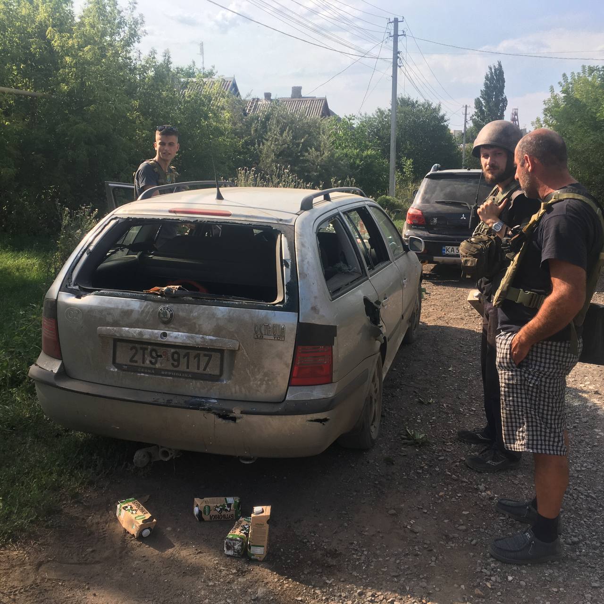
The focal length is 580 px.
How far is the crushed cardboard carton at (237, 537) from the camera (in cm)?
281.1
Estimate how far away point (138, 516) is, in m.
2.967
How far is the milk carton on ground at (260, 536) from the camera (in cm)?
278.3
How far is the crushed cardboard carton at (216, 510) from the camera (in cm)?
310.2
